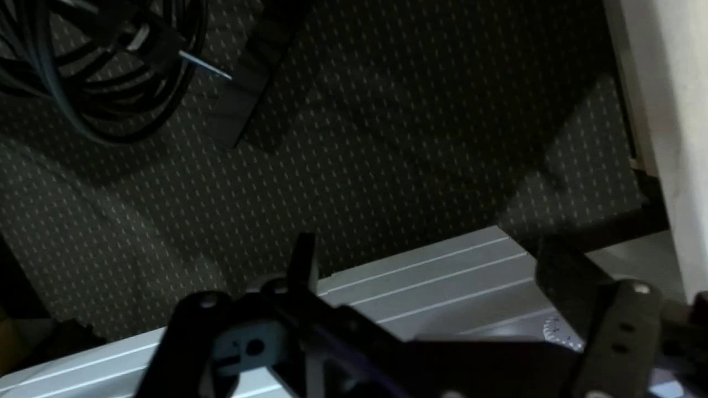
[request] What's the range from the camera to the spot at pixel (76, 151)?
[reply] 93 centimetres.
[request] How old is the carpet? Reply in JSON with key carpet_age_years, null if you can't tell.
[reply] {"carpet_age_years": null}
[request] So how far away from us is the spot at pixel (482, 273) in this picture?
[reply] 56 centimetres.
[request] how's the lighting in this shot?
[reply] Dim, with heavy shadows.
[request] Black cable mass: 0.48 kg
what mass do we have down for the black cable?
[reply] The black cable's mass is given as 0.48 kg.
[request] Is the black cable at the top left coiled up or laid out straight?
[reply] It's coiled up in loops.
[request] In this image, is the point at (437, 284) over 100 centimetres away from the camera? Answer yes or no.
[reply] No.
